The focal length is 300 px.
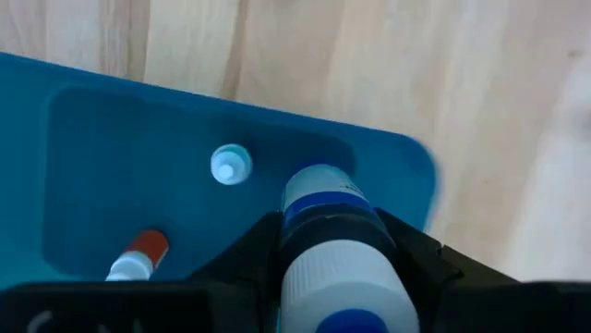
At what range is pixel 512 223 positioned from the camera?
19.1cm

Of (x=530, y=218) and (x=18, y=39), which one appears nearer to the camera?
(x=18, y=39)

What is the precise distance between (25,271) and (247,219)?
123 millimetres

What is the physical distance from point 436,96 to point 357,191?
10.2cm

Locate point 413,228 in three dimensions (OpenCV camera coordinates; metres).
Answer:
(0.033, 0.017, 0.085)

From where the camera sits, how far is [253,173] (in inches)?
6.42

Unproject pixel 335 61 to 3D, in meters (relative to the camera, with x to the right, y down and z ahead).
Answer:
(0.020, -0.056, 0.158)

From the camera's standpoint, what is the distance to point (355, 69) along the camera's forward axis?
0.524 ft

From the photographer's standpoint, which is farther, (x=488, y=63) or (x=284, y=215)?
(x=488, y=63)

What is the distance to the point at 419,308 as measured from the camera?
68 millimetres

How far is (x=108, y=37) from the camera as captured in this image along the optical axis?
0.144m

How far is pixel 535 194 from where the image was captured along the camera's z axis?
18.8 centimetres

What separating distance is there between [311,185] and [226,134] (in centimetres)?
7.5

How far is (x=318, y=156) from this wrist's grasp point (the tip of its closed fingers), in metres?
0.061

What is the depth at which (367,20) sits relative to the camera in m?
0.155

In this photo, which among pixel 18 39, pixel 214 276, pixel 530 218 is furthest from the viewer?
pixel 530 218

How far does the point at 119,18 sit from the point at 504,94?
210mm

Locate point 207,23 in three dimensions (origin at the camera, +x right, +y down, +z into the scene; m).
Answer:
(-0.044, -0.071, 0.147)

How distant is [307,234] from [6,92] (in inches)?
6.38

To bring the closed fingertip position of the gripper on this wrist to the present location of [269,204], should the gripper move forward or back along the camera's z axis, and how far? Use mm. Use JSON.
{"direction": "forward", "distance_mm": 59}

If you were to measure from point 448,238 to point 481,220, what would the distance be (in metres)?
0.024

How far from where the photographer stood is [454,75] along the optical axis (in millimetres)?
166

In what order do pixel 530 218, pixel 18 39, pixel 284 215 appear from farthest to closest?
pixel 530 218 > pixel 18 39 > pixel 284 215

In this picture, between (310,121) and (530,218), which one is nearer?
(310,121)

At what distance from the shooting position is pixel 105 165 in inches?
6.09

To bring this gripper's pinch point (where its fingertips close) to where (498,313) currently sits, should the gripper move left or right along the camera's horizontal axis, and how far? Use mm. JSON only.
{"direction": "right", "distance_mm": 20}

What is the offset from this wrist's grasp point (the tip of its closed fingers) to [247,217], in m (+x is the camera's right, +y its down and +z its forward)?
(-0.039, 0.009, 0.059)
